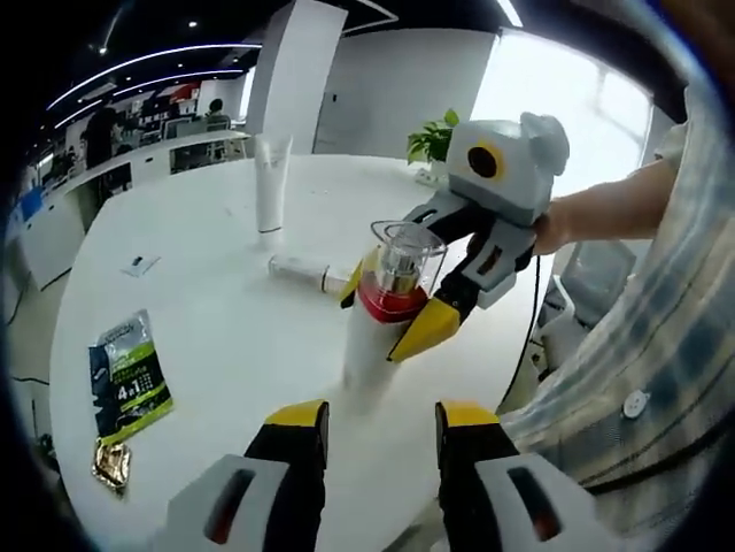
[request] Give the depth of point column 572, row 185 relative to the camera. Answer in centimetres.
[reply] 152.4 centimetres
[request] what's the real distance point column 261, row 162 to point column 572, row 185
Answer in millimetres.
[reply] 2430 millimetres
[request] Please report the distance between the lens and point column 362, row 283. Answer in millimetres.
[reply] 142 millimetres
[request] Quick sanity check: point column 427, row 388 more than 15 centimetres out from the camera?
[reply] yes
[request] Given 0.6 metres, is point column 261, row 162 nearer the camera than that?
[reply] yes
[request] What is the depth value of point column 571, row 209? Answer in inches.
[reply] 7.0 inches
